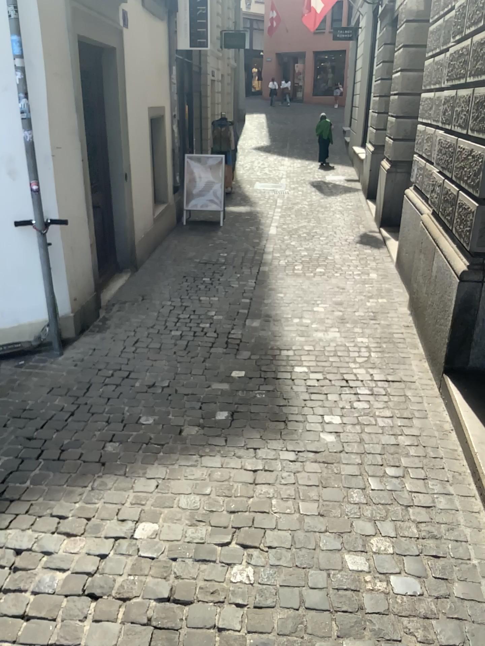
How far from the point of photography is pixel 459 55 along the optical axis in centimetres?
372

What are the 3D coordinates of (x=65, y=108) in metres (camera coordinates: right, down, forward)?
(-1.23, -1.45, 3.79)

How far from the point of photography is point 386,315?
16.3ft

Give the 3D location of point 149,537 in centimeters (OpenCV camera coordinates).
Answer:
(-37, 90, 219)

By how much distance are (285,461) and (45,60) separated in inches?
115

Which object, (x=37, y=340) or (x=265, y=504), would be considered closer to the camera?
(x=265, y=504)

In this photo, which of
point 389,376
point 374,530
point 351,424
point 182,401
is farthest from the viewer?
point 389,376

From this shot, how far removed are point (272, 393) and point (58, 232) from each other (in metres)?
1.87

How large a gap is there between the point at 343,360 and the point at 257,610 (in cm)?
234

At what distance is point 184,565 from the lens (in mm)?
2051

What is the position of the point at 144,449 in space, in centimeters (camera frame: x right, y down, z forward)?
(-51, 70, 283)

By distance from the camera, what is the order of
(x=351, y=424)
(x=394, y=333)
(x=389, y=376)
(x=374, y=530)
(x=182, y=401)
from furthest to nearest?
1. (x=394, y=333)
2. (x=389, y=376)
3. (x=182, y=401)
4. (x=351, y=424)
5. (x=374, y=530)

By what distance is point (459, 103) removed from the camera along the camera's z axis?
374cm

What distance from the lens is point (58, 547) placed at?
6.94 ft

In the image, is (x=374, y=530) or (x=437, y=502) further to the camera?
(x=437, y=502)

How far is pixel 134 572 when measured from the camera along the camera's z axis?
201 cm

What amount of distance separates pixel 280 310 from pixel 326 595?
3230 millimetres

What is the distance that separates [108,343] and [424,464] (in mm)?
2497

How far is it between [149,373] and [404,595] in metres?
2.25

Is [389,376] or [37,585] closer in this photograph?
[37,585]

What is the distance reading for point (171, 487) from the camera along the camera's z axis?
252 cm

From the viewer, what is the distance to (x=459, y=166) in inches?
147

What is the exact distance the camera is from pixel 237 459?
2.76m
